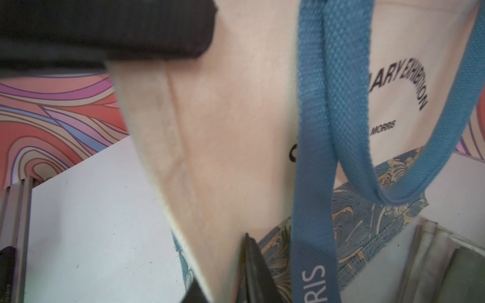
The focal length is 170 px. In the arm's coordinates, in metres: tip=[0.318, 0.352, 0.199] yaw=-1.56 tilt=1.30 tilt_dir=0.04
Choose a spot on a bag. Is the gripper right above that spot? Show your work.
Bag: pixel (211, 110)
Going straight down, the gripper lands at: (235, 248)
Error right in the picture ≈ -0.002 m
Error up in the picture ≈ 0.020 m
Picture right, in the arm's axes = (cos(yaw), sin(yaw)) = (cos(-1.56), sin(-1.56)) = (0.011, -1.000)
Picture up, in the arm's axes = (-sin(yaw), cos(yaw)) = (1.000, 0.011)
Move = error right × picture right + error up × picture up = -0.002 × (0.011, -1.000) + 0.020 × (1.000, 0.011) = (0.020, 0.002) m
Goal = tip + move = (0.318, 0.352) + (0.020, 0.002) = (0.338, 0.354) m
Length of the move = √(0.020² + 0.002²) = 0.02010 m
Lined up (within 0.02 m)? 0.02010 ≥ 0.02, so no
